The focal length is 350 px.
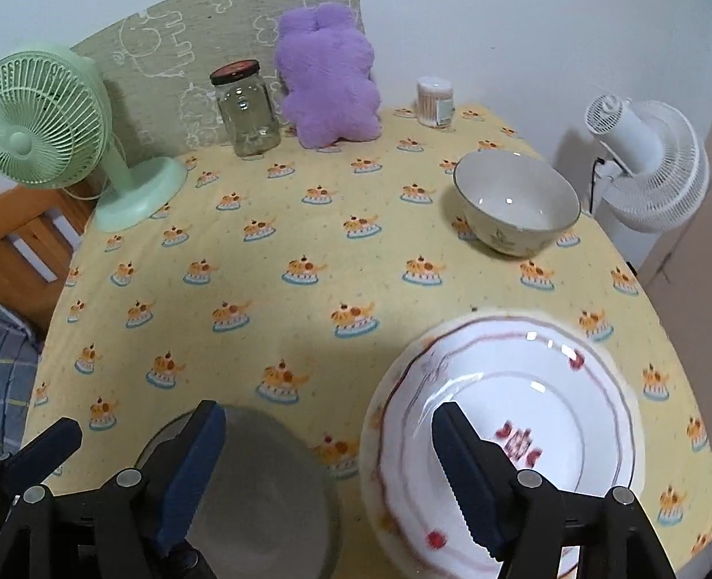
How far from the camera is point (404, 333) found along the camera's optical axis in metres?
0.290

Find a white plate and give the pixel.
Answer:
(508, 439)

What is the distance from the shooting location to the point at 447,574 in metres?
0.139

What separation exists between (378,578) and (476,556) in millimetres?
73

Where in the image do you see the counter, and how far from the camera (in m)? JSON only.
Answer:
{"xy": [274, 245], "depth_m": 0.367}

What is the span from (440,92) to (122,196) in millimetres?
506

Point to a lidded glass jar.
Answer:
(248, 110)

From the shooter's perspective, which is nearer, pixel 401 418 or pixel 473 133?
pixel 401 418

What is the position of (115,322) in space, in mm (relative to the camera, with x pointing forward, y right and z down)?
(322, -264, 32)

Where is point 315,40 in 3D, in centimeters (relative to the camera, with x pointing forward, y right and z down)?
(39.0, -4.6, -34.1)

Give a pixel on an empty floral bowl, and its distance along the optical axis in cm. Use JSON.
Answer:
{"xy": [517, 202], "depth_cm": 33.8}

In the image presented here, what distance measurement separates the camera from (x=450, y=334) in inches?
8.90

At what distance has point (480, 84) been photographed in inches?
21.21

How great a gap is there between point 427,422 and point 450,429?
0.394 feet

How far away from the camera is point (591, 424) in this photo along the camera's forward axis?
0.630 feet

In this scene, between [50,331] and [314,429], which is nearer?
[314,429]

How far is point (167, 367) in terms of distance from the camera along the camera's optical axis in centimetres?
28.5

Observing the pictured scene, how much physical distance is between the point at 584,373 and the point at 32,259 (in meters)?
1.016

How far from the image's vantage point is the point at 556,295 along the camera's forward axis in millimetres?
299

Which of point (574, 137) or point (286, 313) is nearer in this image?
point (286, 313)

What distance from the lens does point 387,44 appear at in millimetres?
468
